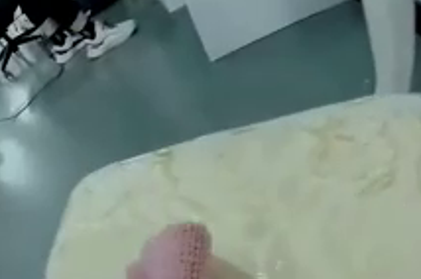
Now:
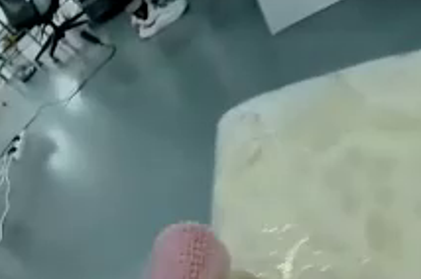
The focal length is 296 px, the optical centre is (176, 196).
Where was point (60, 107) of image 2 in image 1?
[8, 122]
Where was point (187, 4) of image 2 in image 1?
[136, 26]
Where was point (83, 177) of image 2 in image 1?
[23, 200]
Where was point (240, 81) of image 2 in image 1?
[177, 108]
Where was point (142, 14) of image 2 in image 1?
[89, 34]
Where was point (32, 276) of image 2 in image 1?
out of view
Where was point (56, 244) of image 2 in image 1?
out of view
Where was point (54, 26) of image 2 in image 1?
[8, 39]
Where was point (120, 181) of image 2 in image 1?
[58, 205]
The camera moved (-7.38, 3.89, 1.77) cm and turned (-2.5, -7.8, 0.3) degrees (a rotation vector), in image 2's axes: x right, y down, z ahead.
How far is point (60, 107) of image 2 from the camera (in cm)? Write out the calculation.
Same point in image 1: (8, 122)
Lens distortion: too large to triangulate
Estimated depth ≈ 152.8 cm
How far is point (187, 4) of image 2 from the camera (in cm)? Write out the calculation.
Same point in image 1: (136, 26)
Lens distortion: too large to triangulate
Estimated depth ≈ 137.6 cm
